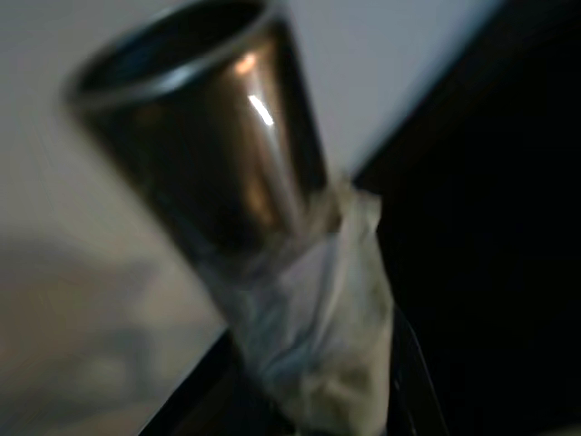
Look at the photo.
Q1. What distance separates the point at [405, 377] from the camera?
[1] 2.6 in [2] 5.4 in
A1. 1

